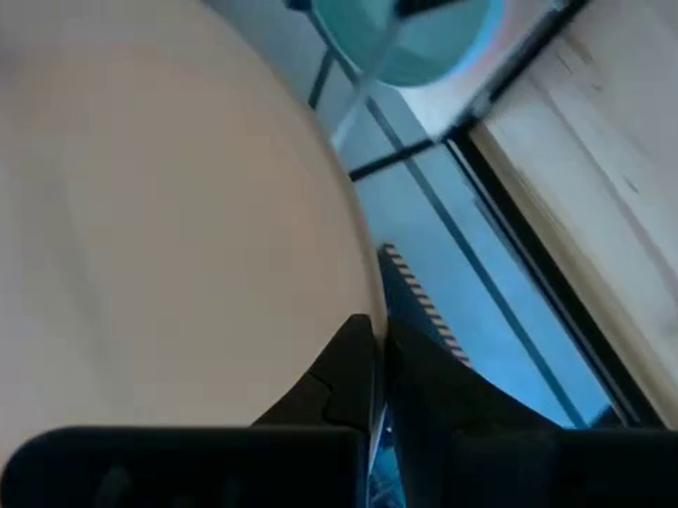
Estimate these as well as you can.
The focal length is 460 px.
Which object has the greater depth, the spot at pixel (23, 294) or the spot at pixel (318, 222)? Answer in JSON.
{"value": "spot at pixel (23, 294)"}
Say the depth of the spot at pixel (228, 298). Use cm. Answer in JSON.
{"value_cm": 13}
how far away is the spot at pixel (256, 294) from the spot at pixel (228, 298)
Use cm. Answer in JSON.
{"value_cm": 1}
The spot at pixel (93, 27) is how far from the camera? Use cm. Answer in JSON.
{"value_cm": 12}
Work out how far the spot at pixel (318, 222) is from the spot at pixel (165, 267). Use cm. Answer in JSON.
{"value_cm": 6}
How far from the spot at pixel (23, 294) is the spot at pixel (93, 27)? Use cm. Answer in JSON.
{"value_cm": 9}
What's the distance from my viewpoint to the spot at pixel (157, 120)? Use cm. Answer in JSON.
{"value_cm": 13}
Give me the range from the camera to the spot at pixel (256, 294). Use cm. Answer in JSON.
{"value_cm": 13}
